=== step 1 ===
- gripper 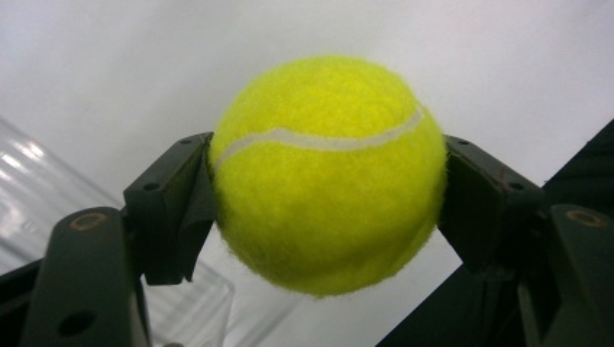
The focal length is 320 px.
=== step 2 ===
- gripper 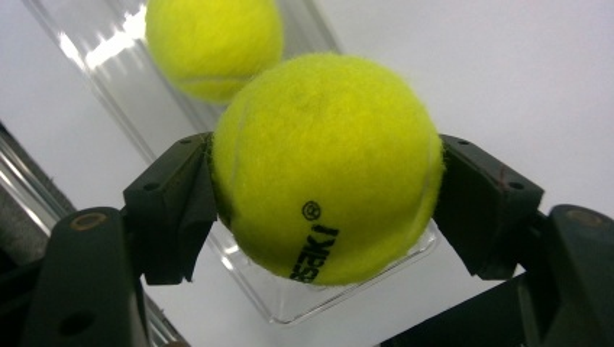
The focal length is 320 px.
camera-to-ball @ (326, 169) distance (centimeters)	7
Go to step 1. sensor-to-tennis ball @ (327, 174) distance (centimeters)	6
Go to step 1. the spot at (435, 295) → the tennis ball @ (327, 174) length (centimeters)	21
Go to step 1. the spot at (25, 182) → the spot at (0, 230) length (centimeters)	4
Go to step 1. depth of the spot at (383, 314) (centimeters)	23
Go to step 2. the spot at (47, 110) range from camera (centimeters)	20
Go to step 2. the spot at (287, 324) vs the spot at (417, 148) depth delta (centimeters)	17
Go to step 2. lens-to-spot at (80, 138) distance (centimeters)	21
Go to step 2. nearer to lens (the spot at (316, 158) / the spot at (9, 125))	spot at (316, 158)
